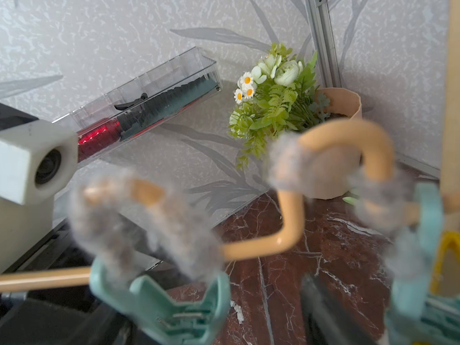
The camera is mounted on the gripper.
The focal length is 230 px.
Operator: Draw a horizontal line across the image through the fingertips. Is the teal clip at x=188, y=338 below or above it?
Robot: below
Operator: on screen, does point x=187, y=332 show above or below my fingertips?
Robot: below
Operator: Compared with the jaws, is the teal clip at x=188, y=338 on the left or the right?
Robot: left
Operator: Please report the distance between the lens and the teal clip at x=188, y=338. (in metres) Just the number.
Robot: 0.078
